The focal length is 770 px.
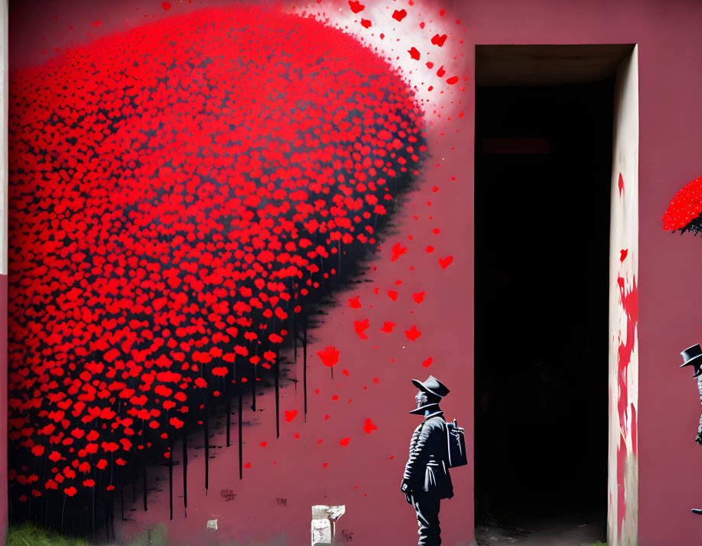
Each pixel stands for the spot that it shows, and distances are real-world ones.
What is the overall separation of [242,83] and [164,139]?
787 mm

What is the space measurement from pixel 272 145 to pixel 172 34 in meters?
1.24

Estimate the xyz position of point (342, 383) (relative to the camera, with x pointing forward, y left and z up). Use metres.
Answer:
(6.29, 0.07, -0.90)

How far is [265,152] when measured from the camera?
632 cm

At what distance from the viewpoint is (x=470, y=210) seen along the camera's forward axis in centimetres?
634

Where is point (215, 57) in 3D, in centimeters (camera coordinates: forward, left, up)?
(634, 111, 177)

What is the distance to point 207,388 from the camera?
6297 mm

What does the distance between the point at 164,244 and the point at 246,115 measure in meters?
1.26

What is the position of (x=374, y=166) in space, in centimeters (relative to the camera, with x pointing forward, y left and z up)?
(635, -20, 88)

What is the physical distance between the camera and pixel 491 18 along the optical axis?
629cm

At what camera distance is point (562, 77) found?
284 inches

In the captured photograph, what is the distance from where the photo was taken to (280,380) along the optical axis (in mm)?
6286

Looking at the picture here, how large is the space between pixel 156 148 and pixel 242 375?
1996mm

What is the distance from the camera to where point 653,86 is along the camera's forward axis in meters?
6.27

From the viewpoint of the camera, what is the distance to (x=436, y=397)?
6.31 metres

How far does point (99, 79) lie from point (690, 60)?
483 centimetres

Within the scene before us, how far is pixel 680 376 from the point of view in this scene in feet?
20.6

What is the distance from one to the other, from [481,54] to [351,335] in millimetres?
2620
